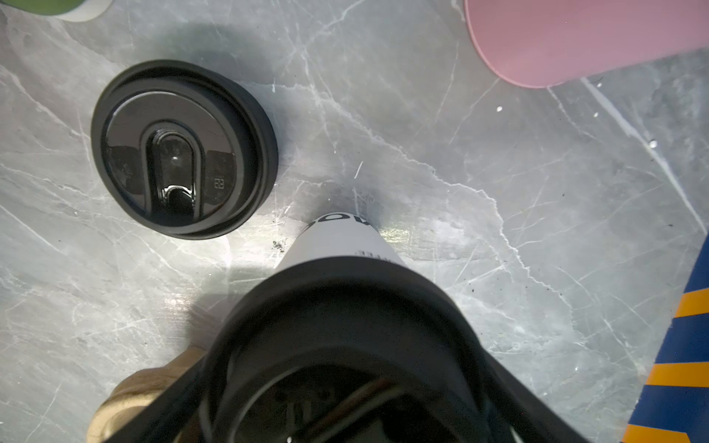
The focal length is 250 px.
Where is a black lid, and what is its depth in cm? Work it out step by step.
Location: (183, 137)
Opposite edges: (148, 226), (216, 73)
Span in the image = √((216 − 148)² + (226 − 73)²) = 167 px
True span ≈ 8.2 cm
Depth = focal length × true span / span in the image = 250 × 8.2 / 167 = 12.3 cm
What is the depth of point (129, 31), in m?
0.142
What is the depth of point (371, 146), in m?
0.165
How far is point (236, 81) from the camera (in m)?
0.151
